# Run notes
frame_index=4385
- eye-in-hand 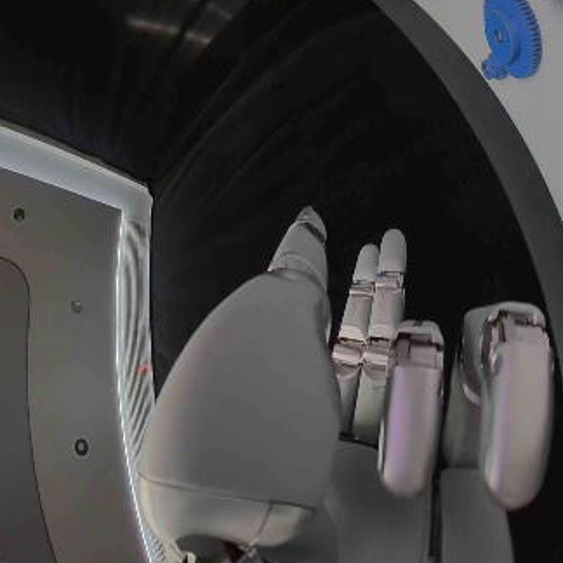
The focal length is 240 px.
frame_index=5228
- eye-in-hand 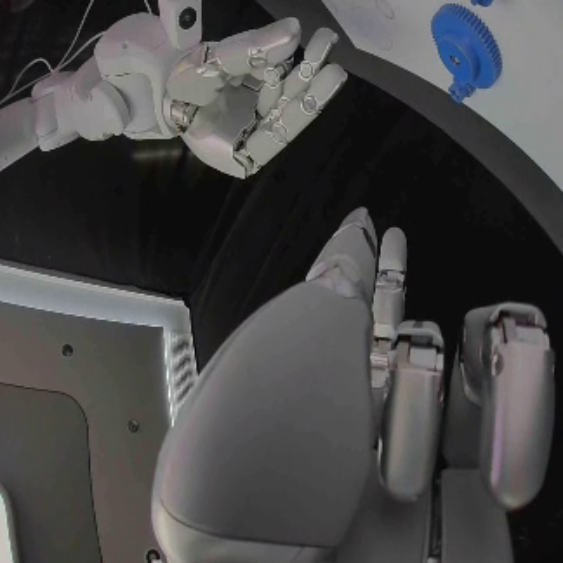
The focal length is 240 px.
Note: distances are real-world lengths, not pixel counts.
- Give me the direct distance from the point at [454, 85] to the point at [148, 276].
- 170.3 centimetres
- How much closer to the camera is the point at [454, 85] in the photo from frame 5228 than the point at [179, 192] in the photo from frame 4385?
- 105.0 centimetres
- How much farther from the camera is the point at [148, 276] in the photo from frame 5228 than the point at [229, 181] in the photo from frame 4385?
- 58.3 centimetres
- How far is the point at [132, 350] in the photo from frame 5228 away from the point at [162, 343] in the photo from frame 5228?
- 21.6 centimetres
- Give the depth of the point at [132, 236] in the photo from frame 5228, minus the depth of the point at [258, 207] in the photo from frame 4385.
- 43.3 centimetres
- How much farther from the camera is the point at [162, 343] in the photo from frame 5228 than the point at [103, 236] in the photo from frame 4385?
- 26.3 centimetres
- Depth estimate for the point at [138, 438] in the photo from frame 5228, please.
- 103.3 centimetres
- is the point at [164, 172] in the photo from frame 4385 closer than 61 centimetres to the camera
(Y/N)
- N
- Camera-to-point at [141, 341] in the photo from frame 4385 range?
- 123.5 centimetres
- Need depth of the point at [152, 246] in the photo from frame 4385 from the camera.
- 139.8 centimetres
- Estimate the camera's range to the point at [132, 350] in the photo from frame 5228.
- 127.2 centimetres
